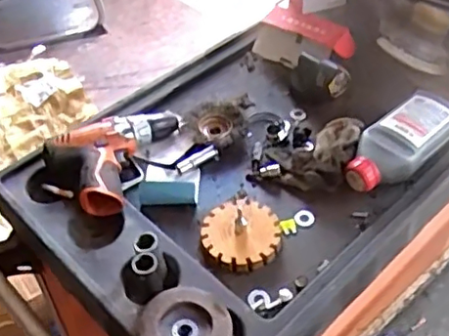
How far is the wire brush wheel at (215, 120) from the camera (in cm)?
81.2
